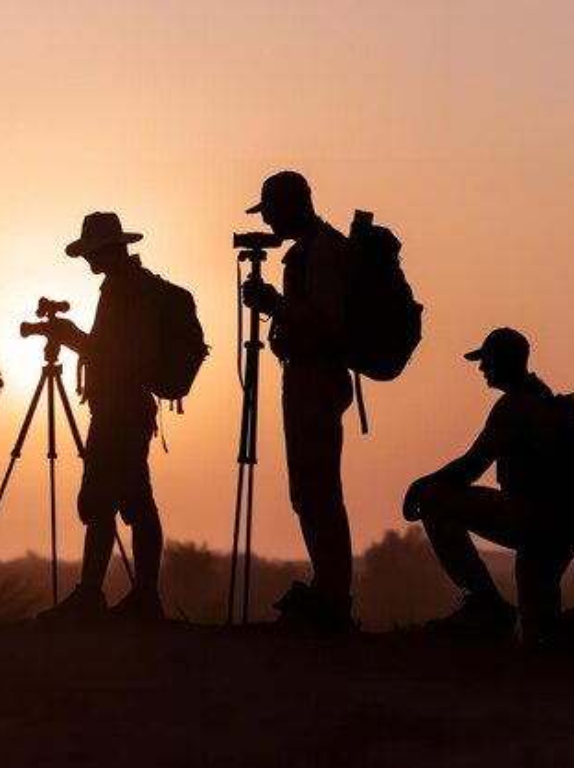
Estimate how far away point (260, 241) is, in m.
13.16
